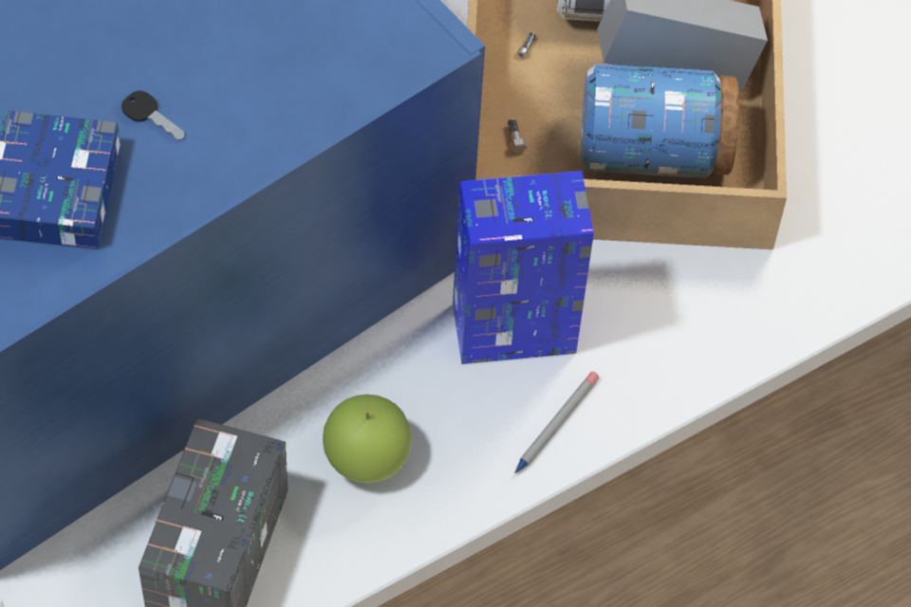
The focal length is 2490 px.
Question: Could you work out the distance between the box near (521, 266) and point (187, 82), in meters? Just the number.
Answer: 0.3

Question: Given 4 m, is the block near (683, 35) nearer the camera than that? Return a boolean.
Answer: true

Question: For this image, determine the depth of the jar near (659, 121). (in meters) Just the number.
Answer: 2.0

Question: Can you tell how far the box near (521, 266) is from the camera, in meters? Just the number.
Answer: 1.9

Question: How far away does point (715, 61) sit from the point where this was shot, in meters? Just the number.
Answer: 2.1

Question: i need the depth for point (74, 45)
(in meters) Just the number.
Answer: 1.8

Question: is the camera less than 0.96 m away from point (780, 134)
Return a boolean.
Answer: false

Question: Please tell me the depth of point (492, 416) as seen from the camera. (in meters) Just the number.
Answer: 1.9

